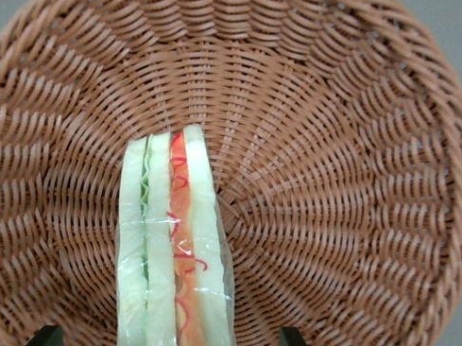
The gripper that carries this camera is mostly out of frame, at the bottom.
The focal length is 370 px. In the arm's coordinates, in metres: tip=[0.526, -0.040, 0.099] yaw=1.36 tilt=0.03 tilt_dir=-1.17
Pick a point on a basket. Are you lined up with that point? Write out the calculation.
Basket: pixel (350, 164)
Spot straight below the gripper: (173, 332)
Gap right in the picture ≈ 0.106 m
Gap up in the picture ≈ 0.070 m
Picture right, in the arm's axes = (cos(yaw), sin(yaw)) = (cos(1.36), sin(1.36)) = (0.209, 0.978)
Picture up, in the arm's axes = (-sin(yaw), cos(yaw)) = (-0.978, 0.209)
Move = gap right * picture right + gap up * picture up = 0.106 * (0.209, 0.978) + 0.070 * (-0.978, 0.209) = (-0.046, 0.118) m
Target = tip + move = (0.526, -0.040) + (-0.046, 0.118) = (0.480, 0.078) m
Length of the move = sqrt((-0.046)^2 + 0.118^2) = 0.127 m
Lined up (within 0.02 m)? 0.127 >= 0.02, so no
